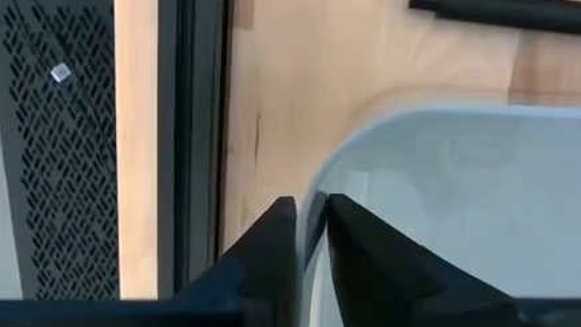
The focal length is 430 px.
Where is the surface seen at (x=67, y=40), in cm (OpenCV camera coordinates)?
(-23.8, -13.1, 44.2)

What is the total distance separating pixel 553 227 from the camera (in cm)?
15.1

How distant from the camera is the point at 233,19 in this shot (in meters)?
0.15

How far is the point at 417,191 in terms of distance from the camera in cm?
15.3

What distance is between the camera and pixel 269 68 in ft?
0.50

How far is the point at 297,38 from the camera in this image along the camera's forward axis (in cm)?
14.8

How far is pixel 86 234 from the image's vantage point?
0.51 m

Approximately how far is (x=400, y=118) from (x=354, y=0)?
0.138ft

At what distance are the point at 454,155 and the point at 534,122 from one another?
27 mm

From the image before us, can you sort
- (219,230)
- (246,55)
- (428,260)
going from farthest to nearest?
(219,230), (246,55), (428,260)

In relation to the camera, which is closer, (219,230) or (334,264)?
(334,264)

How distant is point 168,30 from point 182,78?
16 mm

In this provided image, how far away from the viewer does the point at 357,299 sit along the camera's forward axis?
0.08 m

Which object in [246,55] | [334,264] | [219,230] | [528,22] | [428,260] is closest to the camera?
[428,260]

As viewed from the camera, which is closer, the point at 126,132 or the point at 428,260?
the point at 428,260

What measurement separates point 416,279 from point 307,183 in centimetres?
9.7

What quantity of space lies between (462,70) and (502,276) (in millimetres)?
74

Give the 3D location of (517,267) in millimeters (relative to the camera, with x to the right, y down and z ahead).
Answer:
(79, 36, 156)

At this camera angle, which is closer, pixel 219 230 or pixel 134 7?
pixel 134 7

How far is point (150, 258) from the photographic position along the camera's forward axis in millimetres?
173

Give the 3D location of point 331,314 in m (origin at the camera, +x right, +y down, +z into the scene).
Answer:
(0.015, 0.057, 0.167)

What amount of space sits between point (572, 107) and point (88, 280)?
54.0 cm

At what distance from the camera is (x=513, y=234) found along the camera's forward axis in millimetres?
153
